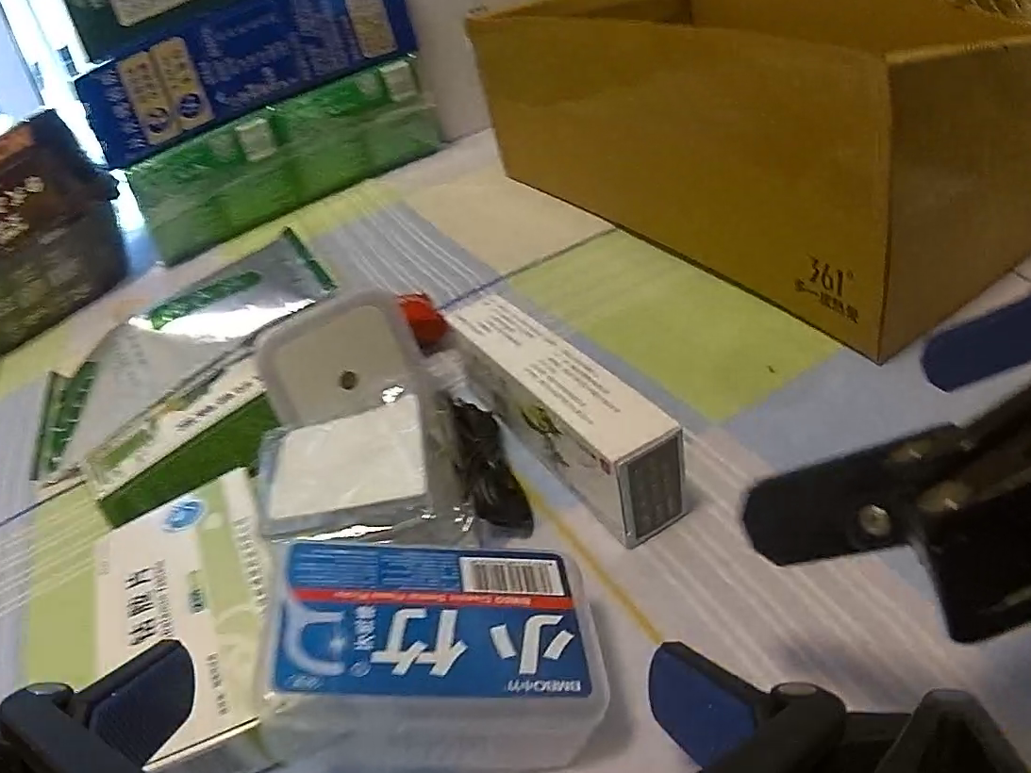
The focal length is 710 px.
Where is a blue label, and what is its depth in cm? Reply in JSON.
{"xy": [376, 622], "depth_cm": 16.7}
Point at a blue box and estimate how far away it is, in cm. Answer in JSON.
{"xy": [213, 69], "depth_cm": 47.8}
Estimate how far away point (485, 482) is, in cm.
24.8
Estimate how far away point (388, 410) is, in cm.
26.0
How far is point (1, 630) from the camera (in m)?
0.28
